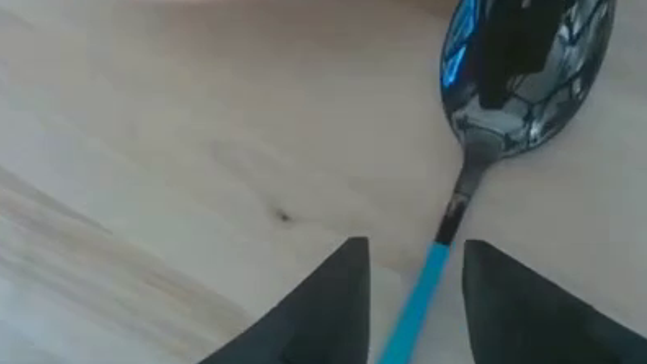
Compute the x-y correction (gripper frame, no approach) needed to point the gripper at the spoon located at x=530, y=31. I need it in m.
0.024m to the right, 0.043m up.

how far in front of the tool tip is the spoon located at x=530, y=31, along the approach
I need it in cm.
2.3cm.

